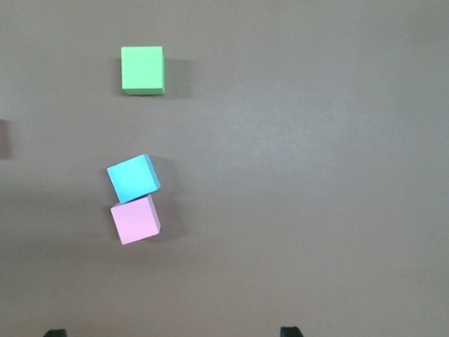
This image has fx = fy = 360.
If an object sitting exactly at the photo's centre swapped places with the blue block seen at column 133, row 176, which way would the blue block seen at column 133, row 176 move, right or left?
Options: left | right
=> right
Answer false or true: in the wrist camera view, the gripper is to the left of the pink block seen at column 135, row 217.
Options: false | true
=> false
Is the gripper's left side, from the camera's view, the side facing the blue block seen at column 133, row 176?
Options: yes | no
=> yes
